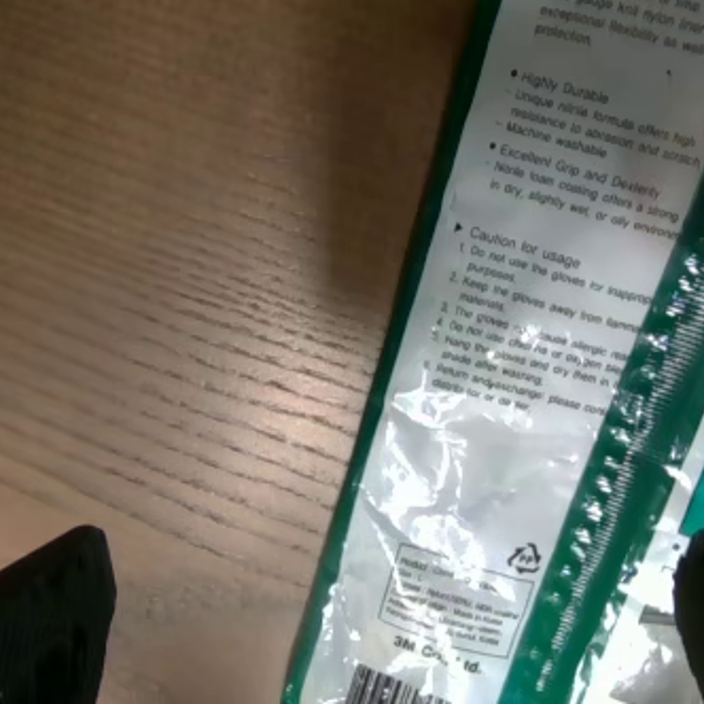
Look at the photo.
<question>How far left or right should I steer the arm to line up with the package seen at (662,323)?
Options: right 2.3 inches | left 2.3 inches</question>
<answer>right 2.3 inches</answer>
<question>how far ahead of the gripper tips is the package seen at (662,323) along its axis
Options: 1.7 inches | 2.5 inches</question>
<answer>2.5 inches</answer>
